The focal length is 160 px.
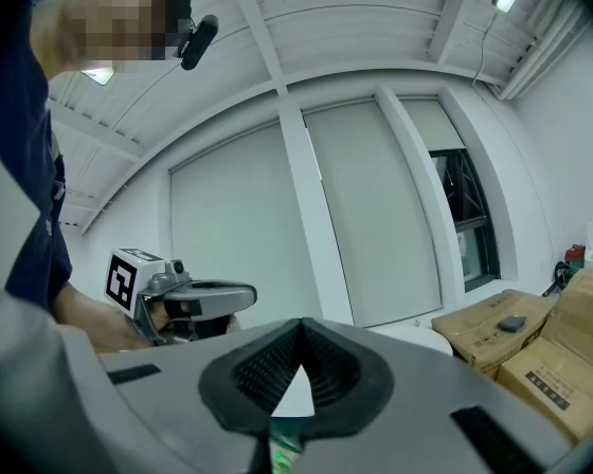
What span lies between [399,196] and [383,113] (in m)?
0.851

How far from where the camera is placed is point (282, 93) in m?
1.178

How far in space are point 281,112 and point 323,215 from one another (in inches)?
41.14

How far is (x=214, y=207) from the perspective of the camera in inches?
56.01

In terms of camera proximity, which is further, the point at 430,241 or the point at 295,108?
the point at 295,108

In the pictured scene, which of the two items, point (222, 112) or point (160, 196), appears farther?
point (160, 196)

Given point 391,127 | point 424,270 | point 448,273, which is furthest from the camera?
point 391,127

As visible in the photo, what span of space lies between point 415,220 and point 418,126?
38.29 inches

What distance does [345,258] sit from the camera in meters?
1.178

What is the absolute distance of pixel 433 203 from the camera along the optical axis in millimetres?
940

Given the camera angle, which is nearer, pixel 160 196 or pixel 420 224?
pixel 420 224

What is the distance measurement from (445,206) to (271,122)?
1678 mm

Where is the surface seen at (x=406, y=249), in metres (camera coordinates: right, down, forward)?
(0.853, 0.098, 1.088)

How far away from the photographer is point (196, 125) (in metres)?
1.279

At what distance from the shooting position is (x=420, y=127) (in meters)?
1.104

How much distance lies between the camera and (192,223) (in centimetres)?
147.0

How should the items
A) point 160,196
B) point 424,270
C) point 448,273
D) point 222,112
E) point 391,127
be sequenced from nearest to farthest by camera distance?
point 448,273
point 424,270
point 391,127
point 222,112
point 160,196

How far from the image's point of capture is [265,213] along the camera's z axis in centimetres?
131.7

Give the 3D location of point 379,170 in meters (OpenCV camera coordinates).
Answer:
(0.684, -0.550, 1.164)

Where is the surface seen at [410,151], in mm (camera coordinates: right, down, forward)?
(922, -699, 1029)

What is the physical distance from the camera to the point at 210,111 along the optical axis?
46.67 inches

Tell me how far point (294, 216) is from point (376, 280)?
0.817 meters

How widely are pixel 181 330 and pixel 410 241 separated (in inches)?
54.72
